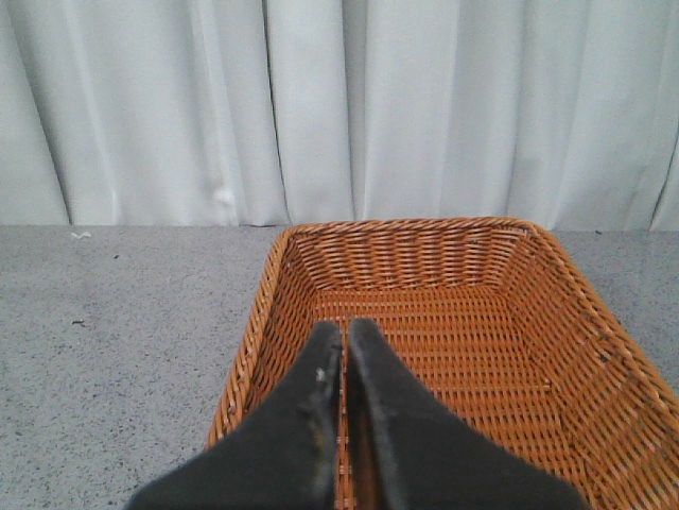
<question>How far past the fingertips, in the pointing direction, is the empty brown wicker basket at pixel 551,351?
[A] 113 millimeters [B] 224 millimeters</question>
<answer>[B] 224 millimeters</answer>
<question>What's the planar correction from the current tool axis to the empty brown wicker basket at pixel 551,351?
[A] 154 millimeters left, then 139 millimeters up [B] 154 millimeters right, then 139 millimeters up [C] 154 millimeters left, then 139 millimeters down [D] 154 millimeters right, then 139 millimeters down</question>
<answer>[D] 154 millimeters right, then 139 millimeters down</answer>
